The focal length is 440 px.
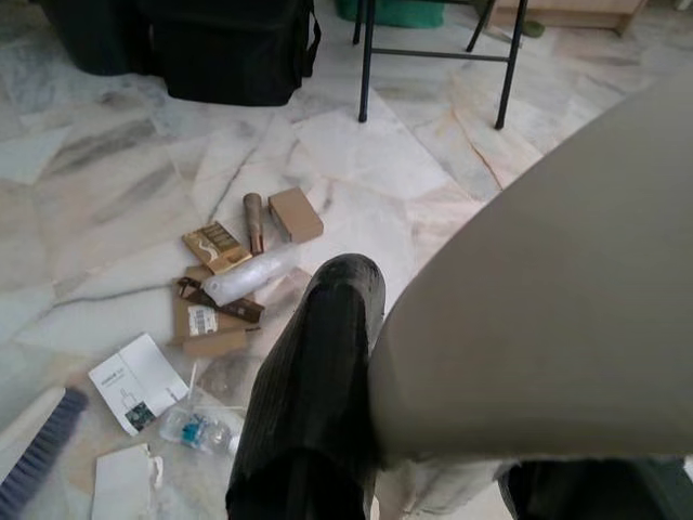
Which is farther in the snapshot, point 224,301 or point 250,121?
point 250,121

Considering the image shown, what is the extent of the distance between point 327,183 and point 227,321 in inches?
16.49

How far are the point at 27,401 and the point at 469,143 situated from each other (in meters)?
1.126

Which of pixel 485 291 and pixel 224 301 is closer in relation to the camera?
pixel 485 291

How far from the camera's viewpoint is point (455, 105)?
1.288 metres

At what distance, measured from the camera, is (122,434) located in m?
0.706

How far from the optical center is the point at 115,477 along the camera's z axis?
0.670 metres

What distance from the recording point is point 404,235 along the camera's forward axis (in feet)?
3.277

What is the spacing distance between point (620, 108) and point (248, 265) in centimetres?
82.3

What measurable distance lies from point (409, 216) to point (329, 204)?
18.9 centimetres

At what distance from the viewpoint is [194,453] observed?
70.3 cm

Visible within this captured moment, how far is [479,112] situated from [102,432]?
1.198 metres

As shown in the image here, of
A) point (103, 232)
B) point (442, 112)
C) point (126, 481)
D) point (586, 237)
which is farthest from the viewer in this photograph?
point (442, 112)

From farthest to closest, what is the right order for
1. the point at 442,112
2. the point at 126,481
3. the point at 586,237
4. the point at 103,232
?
the point at 442,112 > the point at 103,232 > the point at 126,481 > the point at 586,237

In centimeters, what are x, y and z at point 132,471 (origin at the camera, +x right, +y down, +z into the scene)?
(-33.2, 33.0, 67.6)

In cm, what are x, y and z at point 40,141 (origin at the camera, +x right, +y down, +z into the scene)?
(-73.2, -27.6, 104.2)

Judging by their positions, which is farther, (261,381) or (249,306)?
(249,306)

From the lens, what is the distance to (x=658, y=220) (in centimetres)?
5.1

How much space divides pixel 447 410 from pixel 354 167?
107.0 centimetres

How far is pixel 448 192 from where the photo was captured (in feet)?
3.566

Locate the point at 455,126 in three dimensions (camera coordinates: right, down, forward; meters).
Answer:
(0.301, -0.368, 1.237)

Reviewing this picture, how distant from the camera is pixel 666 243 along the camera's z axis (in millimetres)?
52

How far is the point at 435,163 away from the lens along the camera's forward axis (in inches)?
45.00
